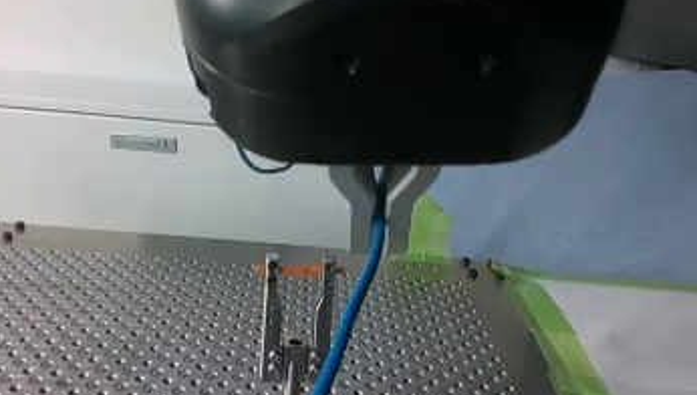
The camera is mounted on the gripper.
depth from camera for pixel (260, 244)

686 mm.

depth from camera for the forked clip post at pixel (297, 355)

282 mm.

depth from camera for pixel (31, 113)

1084 mm.

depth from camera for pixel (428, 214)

716 mm.

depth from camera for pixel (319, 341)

283 mm.

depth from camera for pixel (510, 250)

879 mm.

